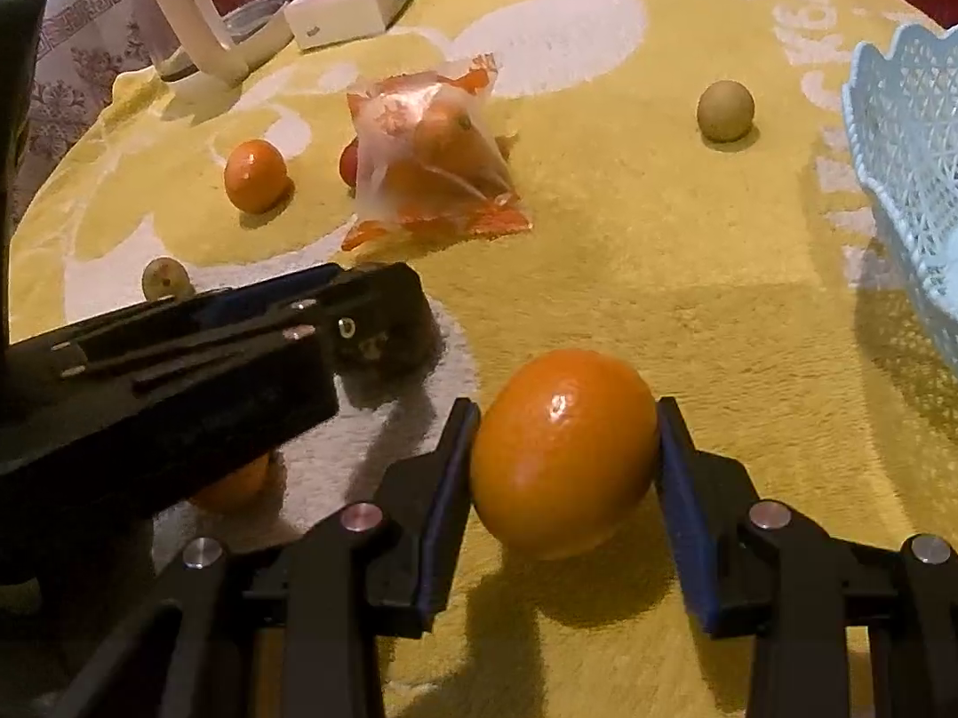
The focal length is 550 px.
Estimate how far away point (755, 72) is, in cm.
26.6
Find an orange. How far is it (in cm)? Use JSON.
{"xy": [568, 442], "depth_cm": 9.5}
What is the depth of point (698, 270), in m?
0.19
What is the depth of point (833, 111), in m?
0.23
